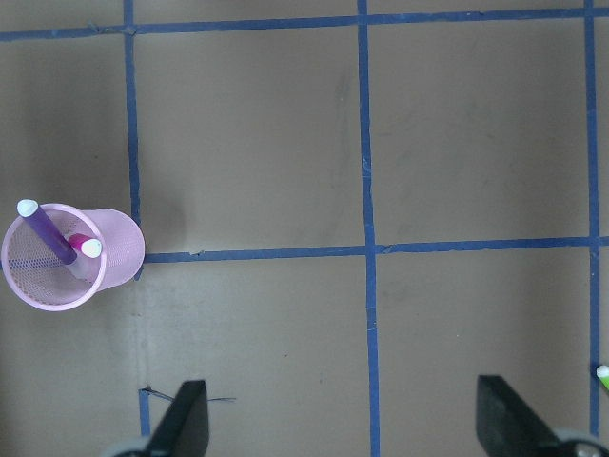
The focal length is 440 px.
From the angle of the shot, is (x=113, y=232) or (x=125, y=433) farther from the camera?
(x=125, y=433)

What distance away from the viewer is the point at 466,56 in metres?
0.461

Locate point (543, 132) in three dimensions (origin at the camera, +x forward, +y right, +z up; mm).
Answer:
(464, 249, 101)

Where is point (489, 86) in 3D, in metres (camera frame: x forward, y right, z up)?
(0.462, 0.191, 0.149)

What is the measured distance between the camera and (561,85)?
462 mm

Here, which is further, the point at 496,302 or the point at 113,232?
the point at 496,302

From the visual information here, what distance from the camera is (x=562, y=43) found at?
0.460 meters

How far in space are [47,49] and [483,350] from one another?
560 mm

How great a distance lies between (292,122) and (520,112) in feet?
0.785

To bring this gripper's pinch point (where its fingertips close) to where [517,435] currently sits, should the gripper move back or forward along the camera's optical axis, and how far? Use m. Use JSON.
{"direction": "back", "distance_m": 0.043}

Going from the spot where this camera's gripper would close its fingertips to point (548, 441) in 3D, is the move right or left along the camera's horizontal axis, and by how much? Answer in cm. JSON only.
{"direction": "right", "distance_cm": 4.8}

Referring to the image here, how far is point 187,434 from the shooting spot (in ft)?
0.401

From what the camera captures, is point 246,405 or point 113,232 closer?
point 113,232

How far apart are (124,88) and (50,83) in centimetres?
7.7

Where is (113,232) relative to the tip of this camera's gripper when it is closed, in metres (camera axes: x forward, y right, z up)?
(0.238, -0.185, 0.054)

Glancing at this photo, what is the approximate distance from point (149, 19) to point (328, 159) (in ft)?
0.774

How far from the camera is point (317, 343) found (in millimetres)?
473

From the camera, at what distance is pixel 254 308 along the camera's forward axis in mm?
471

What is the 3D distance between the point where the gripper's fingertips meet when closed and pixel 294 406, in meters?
0.343

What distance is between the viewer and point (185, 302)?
471 mm

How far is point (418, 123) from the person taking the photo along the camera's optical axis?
1.521ft

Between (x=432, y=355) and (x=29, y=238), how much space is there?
409 millimetres

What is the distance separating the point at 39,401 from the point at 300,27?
48.6 centimetres

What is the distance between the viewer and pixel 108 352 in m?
0.473

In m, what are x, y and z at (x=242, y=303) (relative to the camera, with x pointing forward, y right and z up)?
(0.471, -0.068, -0.079)
